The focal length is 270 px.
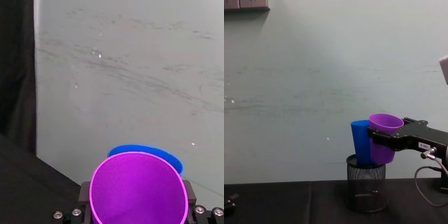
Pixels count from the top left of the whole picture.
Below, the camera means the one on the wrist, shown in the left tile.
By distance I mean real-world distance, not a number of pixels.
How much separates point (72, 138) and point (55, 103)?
14.1cm

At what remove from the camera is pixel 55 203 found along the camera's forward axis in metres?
0.423

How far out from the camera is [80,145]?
0.884 m

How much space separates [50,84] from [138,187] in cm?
81.4

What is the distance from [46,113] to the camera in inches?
38.51

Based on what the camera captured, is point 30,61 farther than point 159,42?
Yes

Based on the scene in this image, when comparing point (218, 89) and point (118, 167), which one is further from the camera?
point (218, 89)

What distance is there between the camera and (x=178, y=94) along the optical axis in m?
0.618

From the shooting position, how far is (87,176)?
0.895m

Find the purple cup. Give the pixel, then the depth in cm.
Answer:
(136,208), 17.6 cm

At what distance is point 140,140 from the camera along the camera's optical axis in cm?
71.7

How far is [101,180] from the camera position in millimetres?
161

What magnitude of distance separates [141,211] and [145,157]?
0.132ft

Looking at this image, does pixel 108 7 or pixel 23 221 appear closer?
pixel 23 221

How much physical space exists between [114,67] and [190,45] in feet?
0.744

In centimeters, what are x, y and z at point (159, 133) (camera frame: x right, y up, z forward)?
(12.1, -5.4, 67.1)

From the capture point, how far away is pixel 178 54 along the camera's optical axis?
0.600m

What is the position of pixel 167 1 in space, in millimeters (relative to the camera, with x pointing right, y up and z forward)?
(126, 251, 597)
